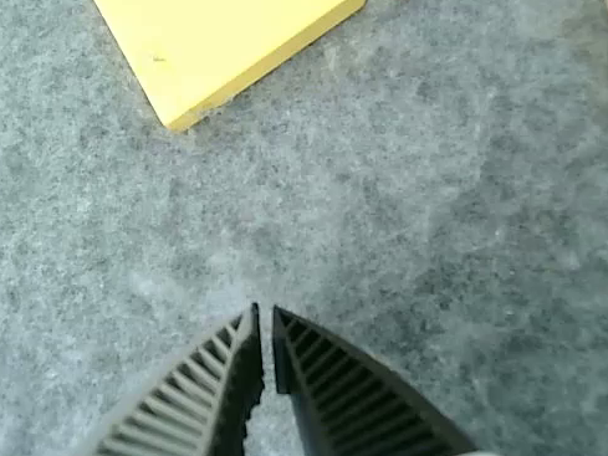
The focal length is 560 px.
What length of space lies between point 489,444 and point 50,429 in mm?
117

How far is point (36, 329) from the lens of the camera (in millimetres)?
163

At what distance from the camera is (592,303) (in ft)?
0.410

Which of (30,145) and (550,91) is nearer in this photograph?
(550,91)

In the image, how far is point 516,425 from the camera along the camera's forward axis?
125 mm

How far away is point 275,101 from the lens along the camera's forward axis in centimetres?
15.5

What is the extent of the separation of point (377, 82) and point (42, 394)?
12.6cm

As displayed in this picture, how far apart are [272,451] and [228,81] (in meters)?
0.096

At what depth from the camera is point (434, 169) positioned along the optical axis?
0.140 metres

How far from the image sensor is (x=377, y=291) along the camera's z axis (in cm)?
13.9

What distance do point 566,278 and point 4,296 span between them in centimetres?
15.4

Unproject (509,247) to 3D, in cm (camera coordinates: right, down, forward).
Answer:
(4.9, 0.5, 13.2)

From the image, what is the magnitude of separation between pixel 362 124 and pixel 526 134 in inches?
1.60

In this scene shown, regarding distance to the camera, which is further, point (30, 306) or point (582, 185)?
point (30, 306)

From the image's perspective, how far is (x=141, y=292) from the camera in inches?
6.15

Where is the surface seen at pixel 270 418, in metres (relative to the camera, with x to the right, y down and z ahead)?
(-0.008, 0.047, 0.139)

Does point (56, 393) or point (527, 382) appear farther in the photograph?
point (56, 393)

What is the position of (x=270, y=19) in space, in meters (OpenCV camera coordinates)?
(-0.009, -0.056, 0.153)

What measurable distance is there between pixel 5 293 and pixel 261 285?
8.0cm

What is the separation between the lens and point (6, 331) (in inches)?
6.53

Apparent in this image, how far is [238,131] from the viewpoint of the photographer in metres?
0.156
